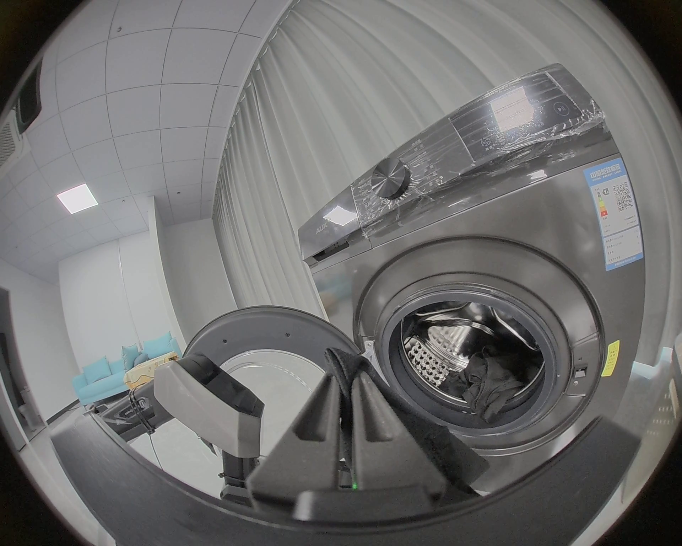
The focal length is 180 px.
| more distant of the surface at x=262, y=118 / the surface at x=455, y=217 | surface at x=262, y=118 |
| nearer of the surface at x=283, y=147 and the surface at x=453, y=381 | surface at x=453, y=381 |
| the surface at x=315, y=204 camera depth (cm) | 99.1 |
| the surface at x=252, y=146 depth estimate (cm) | 140.3 |
| sensor-to-surface at x=229, y=259 distance (cm) | 299.2 |
| estimated 3D distance, the surface at x=262, y=118 to the surface at x=455, y=217 (cm) | 175.3 |
